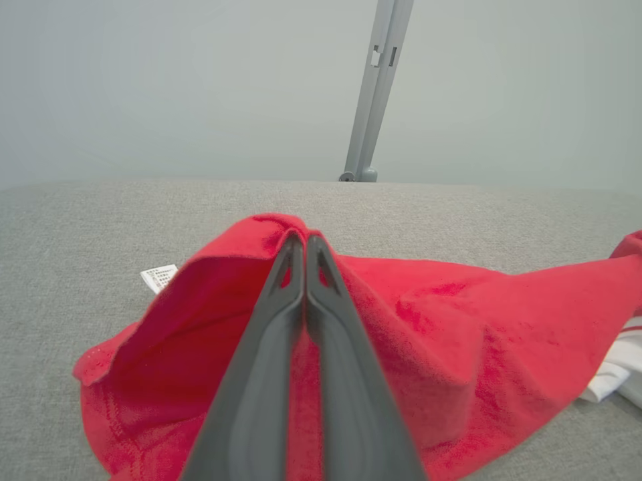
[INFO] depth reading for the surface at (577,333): 21.0 cm.
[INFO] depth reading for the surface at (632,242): 26.9 cm.
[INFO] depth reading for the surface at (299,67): 59.8 cm.
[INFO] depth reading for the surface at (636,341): 22.6 cm.
